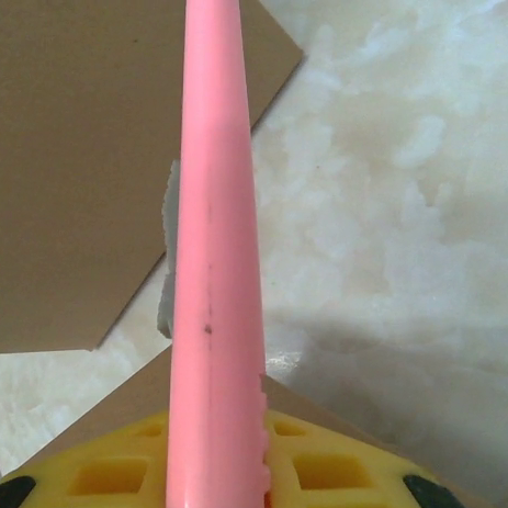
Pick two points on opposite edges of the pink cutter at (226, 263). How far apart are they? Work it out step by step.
Actual size ≈ 1.2 cm
Opposite edges: (176, 262), (257, 265)
Size in the image = √((257 - 176)² + (265 - 262)²) = 81 px
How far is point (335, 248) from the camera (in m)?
0.216
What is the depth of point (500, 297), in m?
0.175
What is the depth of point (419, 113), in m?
0.199
